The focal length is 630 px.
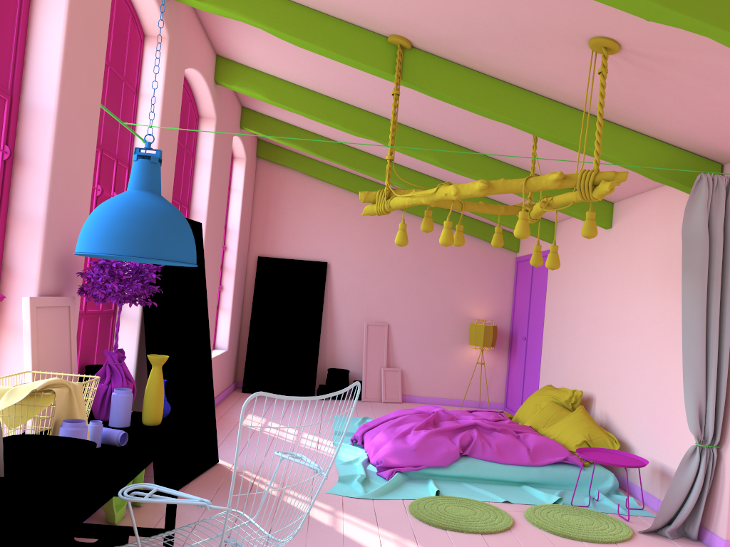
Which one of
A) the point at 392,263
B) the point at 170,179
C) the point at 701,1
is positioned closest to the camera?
the point at 701,1

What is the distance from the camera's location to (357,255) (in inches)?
415

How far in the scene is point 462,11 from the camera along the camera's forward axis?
4122 mm

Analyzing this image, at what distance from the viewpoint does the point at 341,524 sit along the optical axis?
4.52 metres

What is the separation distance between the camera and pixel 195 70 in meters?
6.07

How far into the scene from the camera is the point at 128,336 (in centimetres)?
503

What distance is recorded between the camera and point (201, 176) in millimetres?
7128

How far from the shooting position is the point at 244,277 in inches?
408

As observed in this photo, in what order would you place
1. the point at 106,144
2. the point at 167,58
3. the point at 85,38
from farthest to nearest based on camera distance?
the point at 167,58
the point at 106,144
the point at 85,38

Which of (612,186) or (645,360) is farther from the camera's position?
(645,360)

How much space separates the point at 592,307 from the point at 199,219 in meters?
4.61

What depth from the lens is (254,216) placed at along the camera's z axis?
413 inches

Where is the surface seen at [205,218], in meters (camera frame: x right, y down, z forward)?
(-1.79, -0.70, 7.12)

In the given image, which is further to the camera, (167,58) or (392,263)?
(392,263)

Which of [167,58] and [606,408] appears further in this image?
[606,408]

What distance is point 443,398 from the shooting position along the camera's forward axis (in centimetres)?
1054

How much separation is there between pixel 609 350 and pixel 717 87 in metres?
3.48

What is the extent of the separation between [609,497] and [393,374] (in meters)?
4.93

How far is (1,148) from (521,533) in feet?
13.7

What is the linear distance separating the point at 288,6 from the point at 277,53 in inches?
50.2

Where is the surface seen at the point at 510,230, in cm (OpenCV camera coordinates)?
(240, -83, 1041)

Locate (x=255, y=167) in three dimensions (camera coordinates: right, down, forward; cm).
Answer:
(-181, -188, 1045)

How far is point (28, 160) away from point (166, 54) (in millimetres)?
2189
